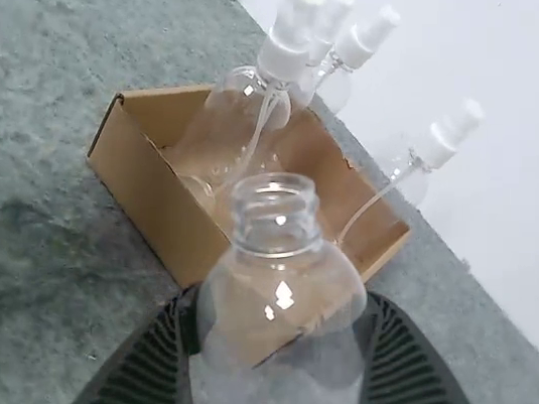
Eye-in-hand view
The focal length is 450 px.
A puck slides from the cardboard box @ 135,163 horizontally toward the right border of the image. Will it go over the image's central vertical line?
yes
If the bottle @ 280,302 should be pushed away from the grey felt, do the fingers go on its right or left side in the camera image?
left
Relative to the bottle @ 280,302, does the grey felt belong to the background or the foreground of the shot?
the background
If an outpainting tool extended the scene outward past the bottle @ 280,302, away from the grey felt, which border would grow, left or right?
right
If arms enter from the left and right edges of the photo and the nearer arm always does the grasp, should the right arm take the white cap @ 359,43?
yes
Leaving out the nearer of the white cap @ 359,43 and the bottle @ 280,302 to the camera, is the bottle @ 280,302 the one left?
no
